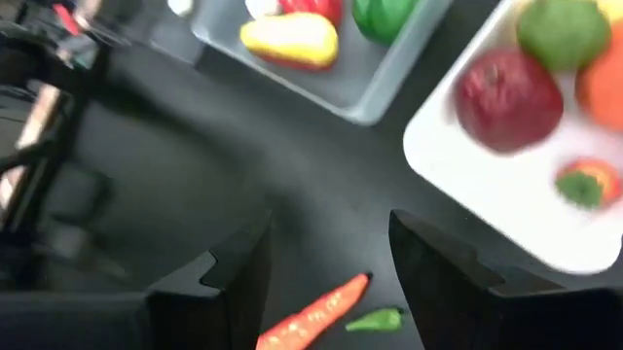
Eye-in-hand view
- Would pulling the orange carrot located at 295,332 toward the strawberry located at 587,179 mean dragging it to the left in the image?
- No.
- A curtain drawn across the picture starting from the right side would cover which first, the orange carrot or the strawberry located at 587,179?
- The strawberry.
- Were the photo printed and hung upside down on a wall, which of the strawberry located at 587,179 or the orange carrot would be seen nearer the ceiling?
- The orange carrot.
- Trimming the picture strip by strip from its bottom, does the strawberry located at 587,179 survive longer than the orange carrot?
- Yes.
